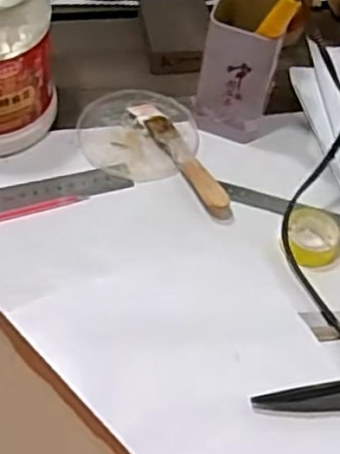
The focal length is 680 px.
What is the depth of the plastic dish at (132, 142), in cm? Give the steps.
Opposite edges: (76, 136), (198, 136)
Physical size ≈ 10.7 cm
Apparent size = 198 - 76 = 122 px
Depth = focal length · physical size / apparent size = 680 · 10.7 / 122 = 59.6 cm
